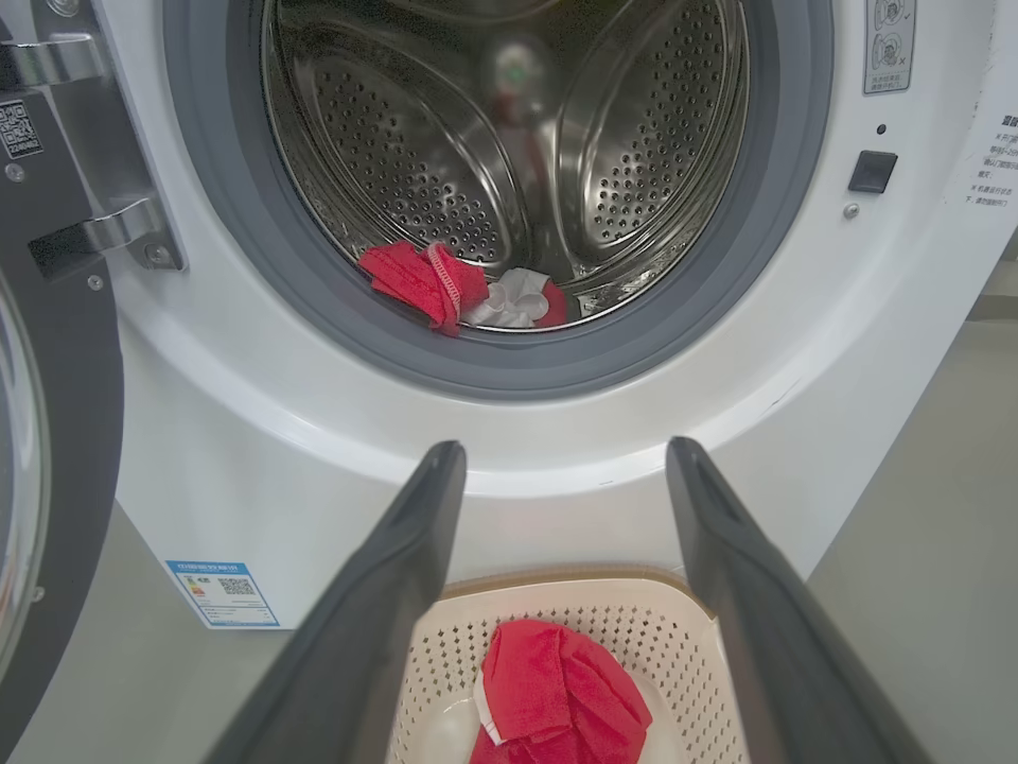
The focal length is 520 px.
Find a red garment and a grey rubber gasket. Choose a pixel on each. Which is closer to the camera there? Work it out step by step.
Red garment: pixel (566, 704), depth ≈ 42.9 cm
Grey rubber gasket: pixel (486, 364), depth ≈ 36.7 cm
Depths: 36.7 < 42.9
Answer: grey rubber gasket
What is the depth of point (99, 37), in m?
0.228
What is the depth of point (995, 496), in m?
0.786
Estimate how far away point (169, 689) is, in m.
0.491
